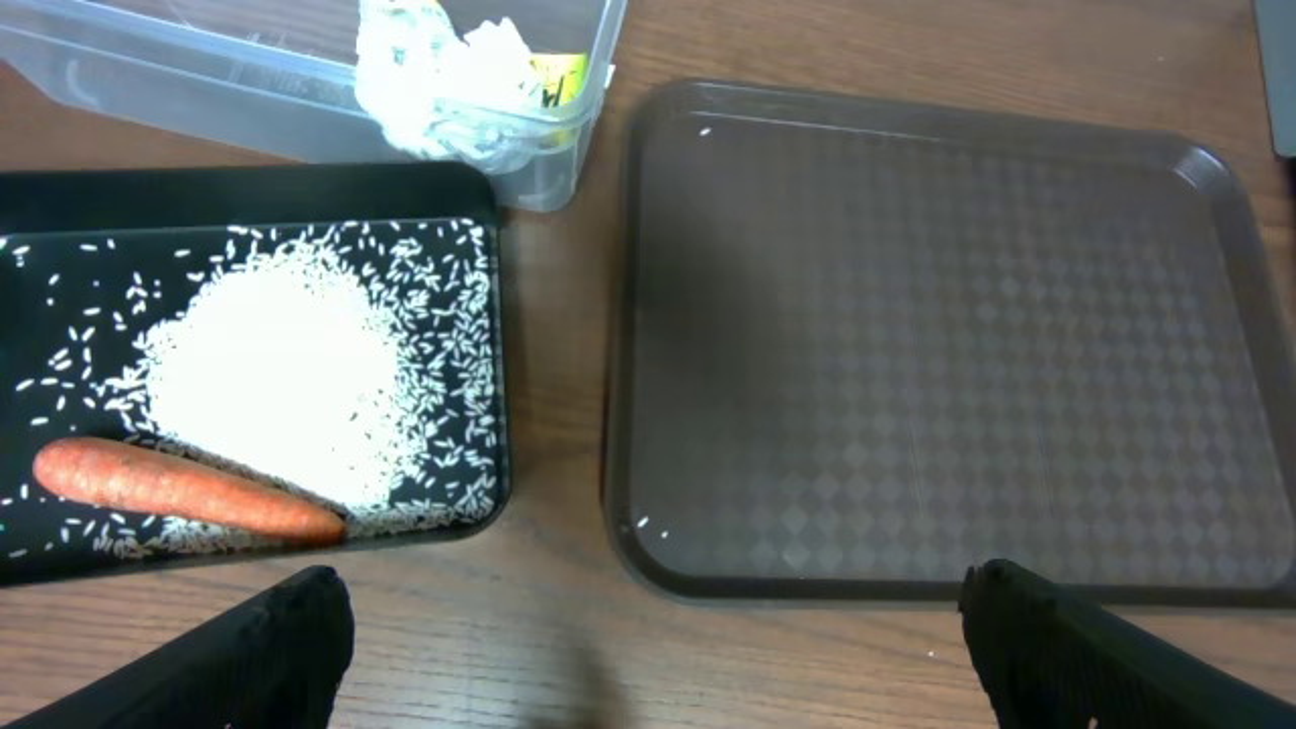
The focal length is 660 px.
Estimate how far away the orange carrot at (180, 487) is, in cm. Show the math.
Physical size ≈ 13.3 cm
Edge pixels: (35, 460), (341, 518)
Size in pixels = √((341 - 35)² + (518 - 460)²) = 311 px
Depth = focal length × physical size / size in pixels = 660 × 13.3 / 311 = 28.2 cm
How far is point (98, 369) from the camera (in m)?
0.32
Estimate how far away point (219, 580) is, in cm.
29.8
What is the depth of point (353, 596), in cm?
30.4
